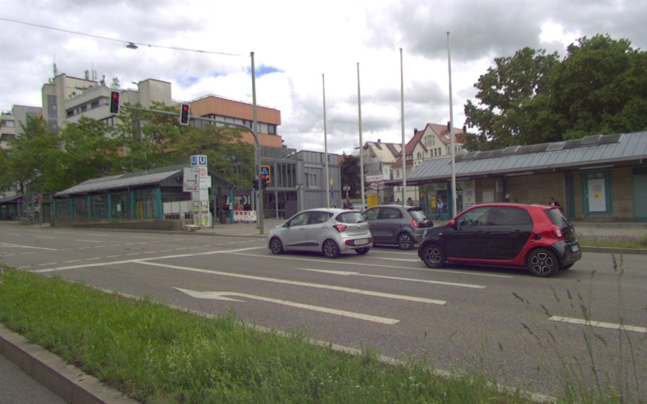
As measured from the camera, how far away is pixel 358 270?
11.0 metres

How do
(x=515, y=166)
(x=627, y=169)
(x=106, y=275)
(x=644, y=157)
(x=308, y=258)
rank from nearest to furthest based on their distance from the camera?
(x=106, y=275), (x=308, y=258), (x=644, y=157), (x=627, y=169), (x=515, y=166)

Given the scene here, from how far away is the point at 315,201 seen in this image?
197ft

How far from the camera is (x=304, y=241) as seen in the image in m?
14.3

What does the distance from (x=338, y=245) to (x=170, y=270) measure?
15.1 ft

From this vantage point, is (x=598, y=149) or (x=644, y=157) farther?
(x=598, y=149)

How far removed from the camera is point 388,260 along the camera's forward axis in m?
12.9

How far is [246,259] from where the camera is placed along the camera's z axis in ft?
46.3

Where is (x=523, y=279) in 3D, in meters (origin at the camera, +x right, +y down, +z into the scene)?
(3.97, 1.49, 9.04)

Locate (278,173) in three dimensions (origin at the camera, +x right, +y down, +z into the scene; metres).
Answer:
(-5.89, -3.65, 60.95)

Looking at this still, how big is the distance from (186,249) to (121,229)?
19287 millimetres

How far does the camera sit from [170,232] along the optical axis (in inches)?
1185

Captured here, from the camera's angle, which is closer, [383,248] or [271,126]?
[383,248]

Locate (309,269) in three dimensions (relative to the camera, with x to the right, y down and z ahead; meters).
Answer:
(-0.34, 1.61, 11.35)

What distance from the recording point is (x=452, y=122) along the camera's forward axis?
1827 cm

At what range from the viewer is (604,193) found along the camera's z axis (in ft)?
81.1

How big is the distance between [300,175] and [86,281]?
4841cm

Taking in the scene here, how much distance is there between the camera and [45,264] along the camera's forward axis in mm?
13818

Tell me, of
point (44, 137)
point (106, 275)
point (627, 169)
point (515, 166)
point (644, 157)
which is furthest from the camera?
point (44, 137)

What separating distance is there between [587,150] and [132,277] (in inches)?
1019

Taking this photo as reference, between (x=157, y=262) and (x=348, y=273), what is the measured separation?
6.49 m

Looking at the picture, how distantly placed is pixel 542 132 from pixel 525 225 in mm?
38946
